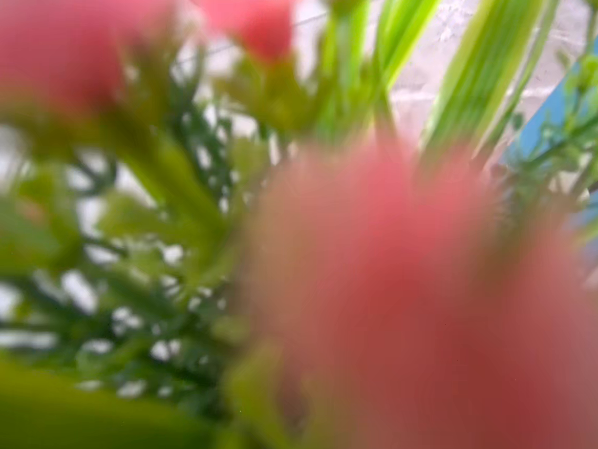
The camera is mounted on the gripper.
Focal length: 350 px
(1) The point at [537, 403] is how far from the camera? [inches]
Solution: It's roughly 2.3 inches from the lens.
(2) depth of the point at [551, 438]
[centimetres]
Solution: Roughly 5.7 centimetres.
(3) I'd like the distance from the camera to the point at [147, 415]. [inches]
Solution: Its depth is about 2.8 inches.
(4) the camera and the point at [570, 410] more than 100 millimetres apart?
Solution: nope
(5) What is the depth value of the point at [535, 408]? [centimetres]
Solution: 5.8 centimetres from the camera.
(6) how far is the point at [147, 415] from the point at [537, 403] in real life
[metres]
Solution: About 0.072 metres apart.
